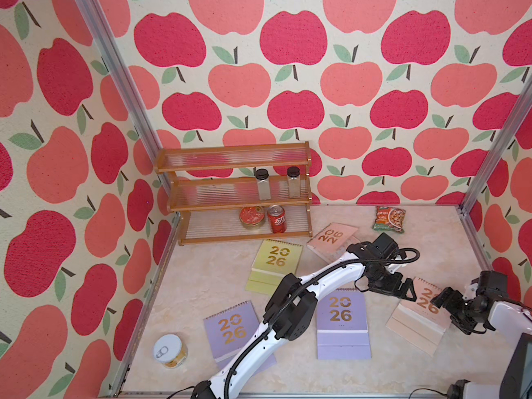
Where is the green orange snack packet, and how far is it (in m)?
(385, 218), 1.159 m
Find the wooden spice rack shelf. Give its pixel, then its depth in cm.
(254, 192), 100.8 cm
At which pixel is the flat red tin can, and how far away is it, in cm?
(251, 217), 112.8 cm
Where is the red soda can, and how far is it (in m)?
(276, 212), 1.047 m
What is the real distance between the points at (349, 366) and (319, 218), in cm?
56.6
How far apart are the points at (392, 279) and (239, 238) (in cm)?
57.4
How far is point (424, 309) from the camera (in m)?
0.918
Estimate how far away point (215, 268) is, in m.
1.046
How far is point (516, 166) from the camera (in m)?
0.980
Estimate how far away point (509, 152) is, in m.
1.005
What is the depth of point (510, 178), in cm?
100.1
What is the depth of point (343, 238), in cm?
105.1
